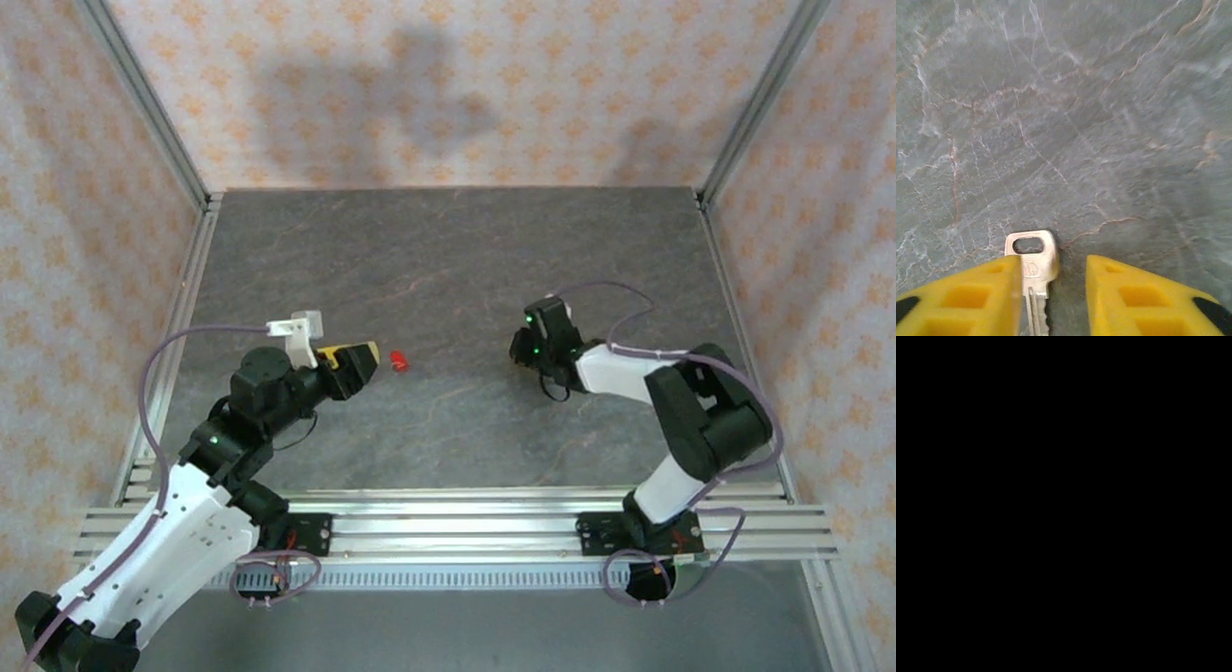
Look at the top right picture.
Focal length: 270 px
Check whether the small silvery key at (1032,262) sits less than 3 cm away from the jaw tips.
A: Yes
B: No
A
